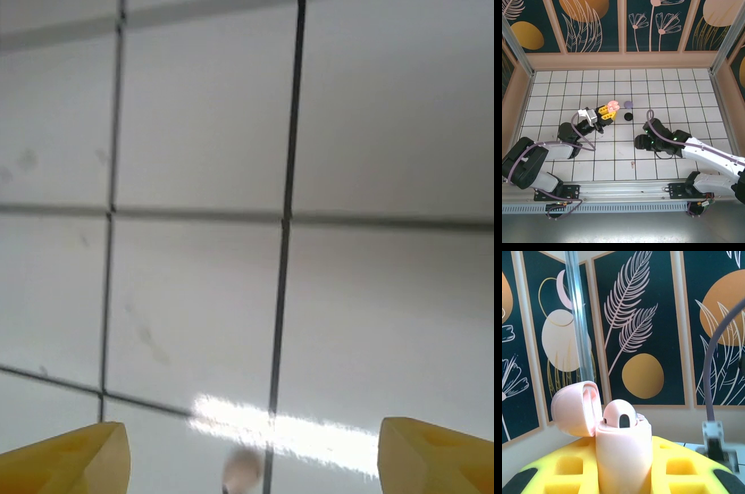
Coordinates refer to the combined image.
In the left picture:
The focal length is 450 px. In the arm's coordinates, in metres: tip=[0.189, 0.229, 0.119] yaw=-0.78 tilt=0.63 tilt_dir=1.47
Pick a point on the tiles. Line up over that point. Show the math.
Tiles: at (402, 136)
Spot straight below the gripper: (357, 359)
Gap right in the image ≈ 0.020 m
Gap up in the image ≈ 0.092 m
Image right, in the arm's axes = (cos(yaw), sin(yaw)) = (cos(-0.78), sin(-0.78)) = (0.711, -0.703)
Image up, in the arm's axes = (-sin(yaw), cos(yaw)) = (0.703, 0.711)
Move = gap right * image right + gap up * image up = 0.020 * (0.711, -0.703) + 0.092 * (0.703, 0.711) = (0.079, 0.051) m
Goal = tip + move = (0.189, 0.229) + (0.079, 0.051) = (0.268, 0.280) m
Distance to move = sqrt(0.079^2 + 0.051^2) = 0.094 m
Already lined up (within 0.02 m)? 0.094 >= 0.02, so no
